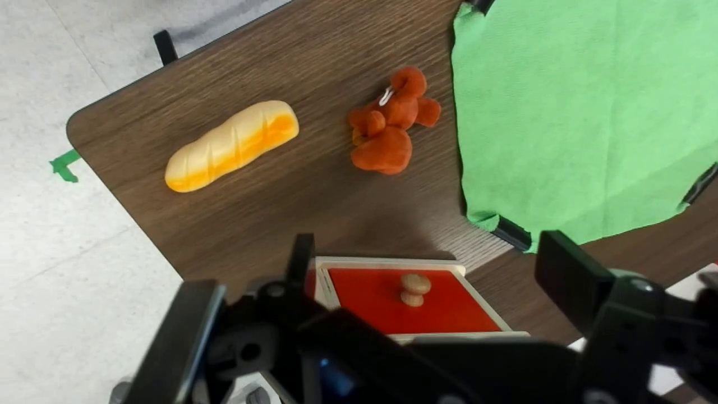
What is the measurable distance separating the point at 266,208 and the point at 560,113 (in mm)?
262

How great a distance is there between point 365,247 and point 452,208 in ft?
0.282

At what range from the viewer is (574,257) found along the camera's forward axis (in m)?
0.136

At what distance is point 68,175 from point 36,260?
0.794ft

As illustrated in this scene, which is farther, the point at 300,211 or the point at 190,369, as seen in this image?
the point at 300,211

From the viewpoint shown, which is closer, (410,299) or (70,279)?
(410,299)

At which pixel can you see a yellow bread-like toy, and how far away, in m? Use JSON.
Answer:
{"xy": [233, 146], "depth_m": 0.281}

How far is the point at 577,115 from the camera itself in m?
0.358

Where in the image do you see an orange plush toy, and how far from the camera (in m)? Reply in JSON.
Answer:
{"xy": [386, 132], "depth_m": 0.296}

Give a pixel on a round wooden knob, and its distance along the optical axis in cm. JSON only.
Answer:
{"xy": [415, 289], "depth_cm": 31.0}

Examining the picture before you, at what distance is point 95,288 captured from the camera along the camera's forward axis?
1.070 metres

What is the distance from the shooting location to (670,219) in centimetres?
42.6

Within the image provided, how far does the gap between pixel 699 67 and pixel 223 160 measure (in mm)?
408

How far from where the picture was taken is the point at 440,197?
36.5cm

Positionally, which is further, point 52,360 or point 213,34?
point 52,360

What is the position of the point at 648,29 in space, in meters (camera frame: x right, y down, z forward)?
(0.239, -0.143, 0.340)

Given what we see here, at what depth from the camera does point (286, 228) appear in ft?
1.120

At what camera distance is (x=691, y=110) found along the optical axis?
374mm

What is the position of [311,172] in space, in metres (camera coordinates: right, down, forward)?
(-0.038, -0.024, 0.329)

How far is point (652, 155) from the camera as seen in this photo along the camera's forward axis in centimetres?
38.6
